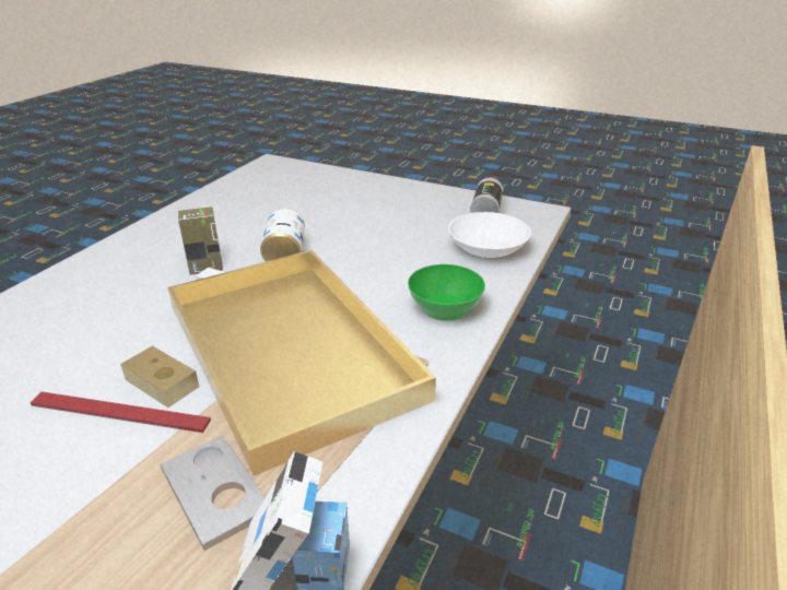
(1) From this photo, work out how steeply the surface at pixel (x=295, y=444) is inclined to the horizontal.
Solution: 90°
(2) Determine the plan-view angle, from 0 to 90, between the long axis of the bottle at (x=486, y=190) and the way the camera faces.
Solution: 14°
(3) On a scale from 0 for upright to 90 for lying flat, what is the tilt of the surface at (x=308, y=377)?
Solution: 90°
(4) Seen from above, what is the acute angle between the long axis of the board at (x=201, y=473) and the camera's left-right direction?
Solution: 54°
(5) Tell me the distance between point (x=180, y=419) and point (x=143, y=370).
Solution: 3.9 inches
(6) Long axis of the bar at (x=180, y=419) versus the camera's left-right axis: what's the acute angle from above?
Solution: 12°
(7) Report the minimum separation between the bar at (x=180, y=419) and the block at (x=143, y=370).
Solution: 0.5 inches
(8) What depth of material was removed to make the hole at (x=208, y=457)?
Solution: 0.2 inches
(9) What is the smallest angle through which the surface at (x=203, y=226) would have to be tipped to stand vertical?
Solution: 0°
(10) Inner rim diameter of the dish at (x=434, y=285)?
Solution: 4.8 inches
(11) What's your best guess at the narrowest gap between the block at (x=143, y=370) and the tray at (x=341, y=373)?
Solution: 0.5 inches
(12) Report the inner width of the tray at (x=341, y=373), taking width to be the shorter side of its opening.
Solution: 9.4 inches
